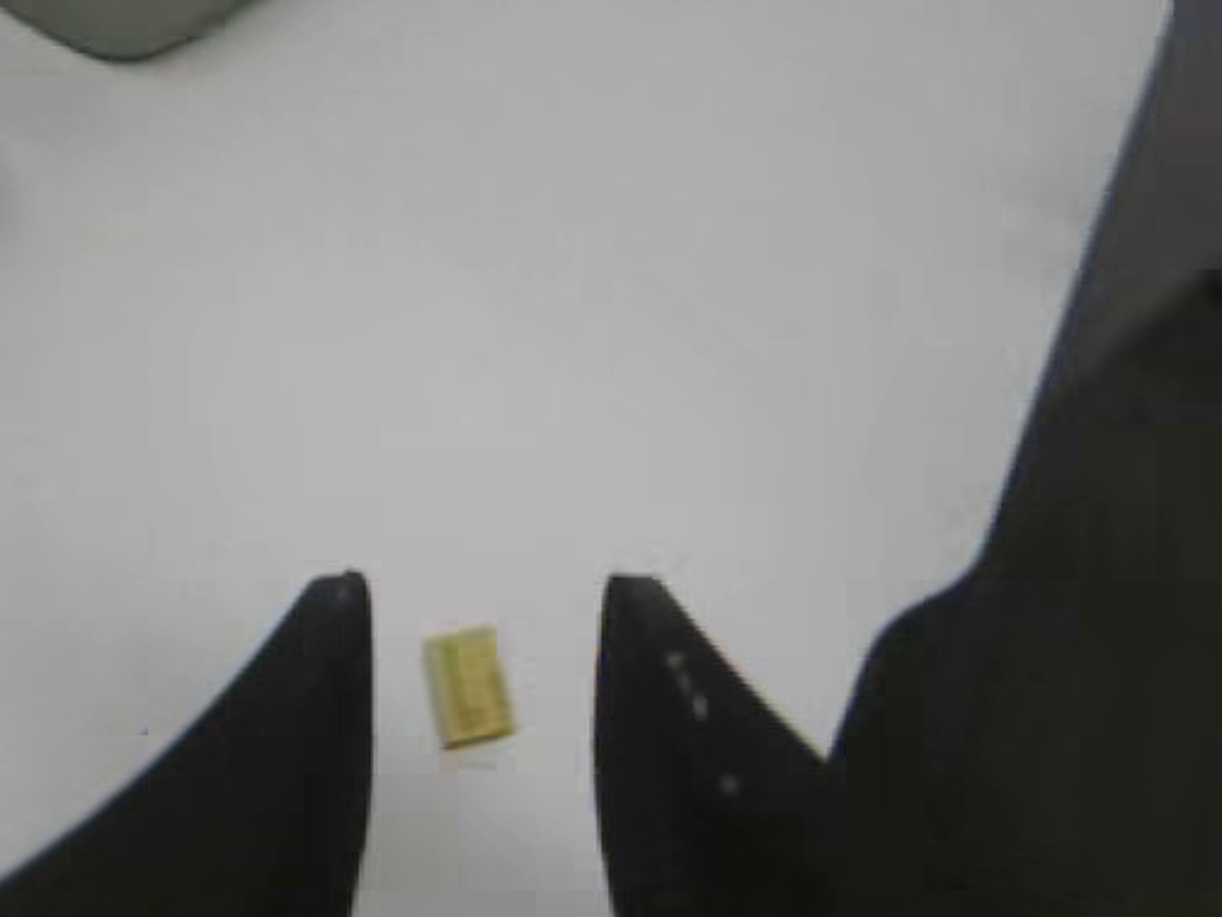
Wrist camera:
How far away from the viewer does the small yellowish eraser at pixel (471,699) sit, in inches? Its depth is about 15 inches.
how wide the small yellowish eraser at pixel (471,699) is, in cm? My estimate is 2 centimeters.
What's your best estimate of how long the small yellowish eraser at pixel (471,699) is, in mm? Looks like 33 millimeters.
